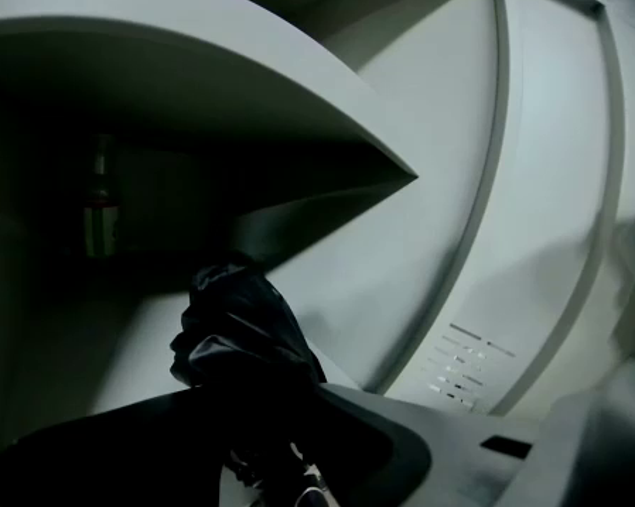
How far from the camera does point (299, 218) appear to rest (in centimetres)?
25.9

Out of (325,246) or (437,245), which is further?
(325,246)

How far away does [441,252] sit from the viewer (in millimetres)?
161

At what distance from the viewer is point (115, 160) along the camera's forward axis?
0.23 metres

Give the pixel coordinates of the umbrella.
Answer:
[238, 331]

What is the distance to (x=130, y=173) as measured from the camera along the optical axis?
25.2cm

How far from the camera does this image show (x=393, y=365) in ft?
0.59

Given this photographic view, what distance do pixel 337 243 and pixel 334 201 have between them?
44 mm

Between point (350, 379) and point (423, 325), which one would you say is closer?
point (423, 325)

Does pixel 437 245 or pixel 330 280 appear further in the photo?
pixel 330 280

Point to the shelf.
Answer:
(142, 47)

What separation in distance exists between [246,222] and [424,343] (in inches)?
11.65

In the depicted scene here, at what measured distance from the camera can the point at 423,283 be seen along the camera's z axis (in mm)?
170

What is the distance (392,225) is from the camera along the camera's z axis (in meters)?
0.19

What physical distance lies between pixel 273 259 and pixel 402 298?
0.18 m

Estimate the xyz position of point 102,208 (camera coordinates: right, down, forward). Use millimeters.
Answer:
(-296, -77, 208)

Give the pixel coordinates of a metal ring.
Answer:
(314,504)

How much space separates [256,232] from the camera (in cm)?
31.8

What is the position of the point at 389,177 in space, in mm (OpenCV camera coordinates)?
(64, -67, 188)

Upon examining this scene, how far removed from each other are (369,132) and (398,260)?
0.11 meters
